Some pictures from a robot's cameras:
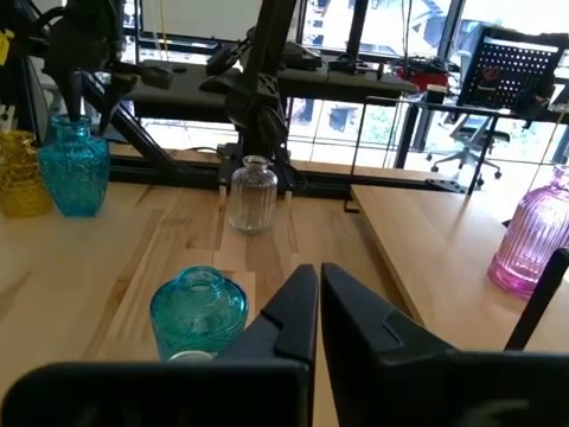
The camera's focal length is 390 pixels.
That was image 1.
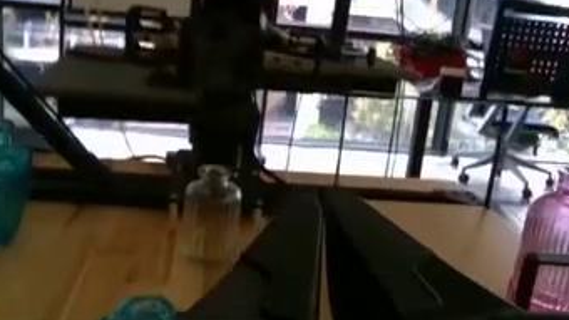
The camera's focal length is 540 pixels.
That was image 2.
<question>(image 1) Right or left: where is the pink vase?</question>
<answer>Right</answer>
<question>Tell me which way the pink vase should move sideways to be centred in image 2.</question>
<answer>Left</answer>
